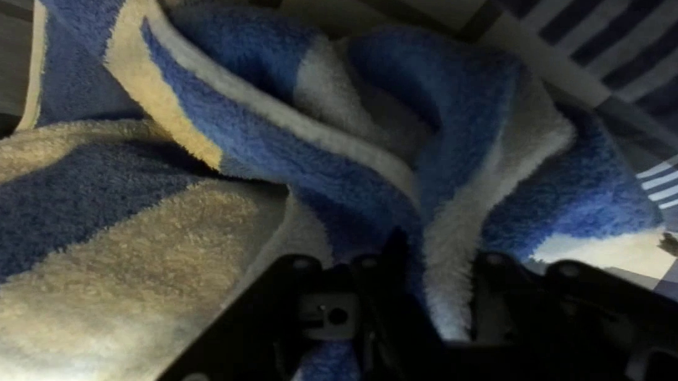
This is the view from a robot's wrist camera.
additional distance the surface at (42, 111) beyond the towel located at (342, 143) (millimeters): 180
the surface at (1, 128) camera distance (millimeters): 345
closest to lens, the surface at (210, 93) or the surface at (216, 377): surface at (216, 377)
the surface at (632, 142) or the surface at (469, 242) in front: surface at (469, 242)
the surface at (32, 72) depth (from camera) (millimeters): 322
